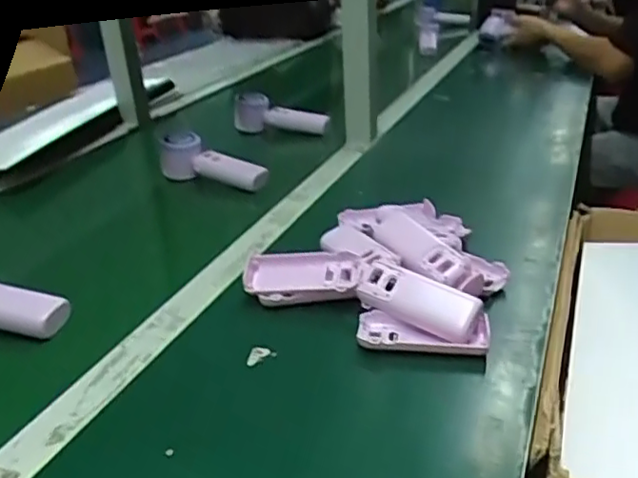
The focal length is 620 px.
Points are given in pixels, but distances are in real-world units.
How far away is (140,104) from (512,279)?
757 millimetres

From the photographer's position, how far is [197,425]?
543 mm

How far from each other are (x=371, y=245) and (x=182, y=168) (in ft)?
1.139

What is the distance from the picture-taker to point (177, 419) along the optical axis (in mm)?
546

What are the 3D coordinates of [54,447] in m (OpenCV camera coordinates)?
(-0.187, 0.147, 0.439)

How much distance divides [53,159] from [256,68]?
2.094 feet

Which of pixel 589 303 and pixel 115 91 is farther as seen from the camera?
pixel 115 91

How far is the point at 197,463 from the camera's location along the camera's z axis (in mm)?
550

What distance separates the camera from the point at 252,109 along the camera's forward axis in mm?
1046

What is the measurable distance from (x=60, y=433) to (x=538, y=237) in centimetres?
47.6

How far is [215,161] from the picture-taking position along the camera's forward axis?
840mm

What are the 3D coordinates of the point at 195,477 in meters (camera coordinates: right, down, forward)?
(-0.110, 0.212, 0.553)

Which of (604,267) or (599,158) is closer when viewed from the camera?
(604,267)

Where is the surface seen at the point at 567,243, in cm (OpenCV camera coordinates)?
(26.2, 0.5, 65.5)

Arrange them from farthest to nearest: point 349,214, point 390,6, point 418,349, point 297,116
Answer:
point 390,6
point 297,116
point 349,214
point 418,349

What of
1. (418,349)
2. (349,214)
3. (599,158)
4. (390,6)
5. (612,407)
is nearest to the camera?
(418,349)

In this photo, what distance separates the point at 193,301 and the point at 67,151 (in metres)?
0.668

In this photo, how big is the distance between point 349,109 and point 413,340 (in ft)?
1.758

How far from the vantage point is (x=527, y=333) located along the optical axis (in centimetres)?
52.0

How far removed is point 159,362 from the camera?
1.752ft

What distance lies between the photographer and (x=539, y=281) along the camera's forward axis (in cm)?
59.0

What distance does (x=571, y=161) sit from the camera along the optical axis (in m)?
0.938

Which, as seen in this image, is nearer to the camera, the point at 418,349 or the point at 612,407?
the point at 418,349
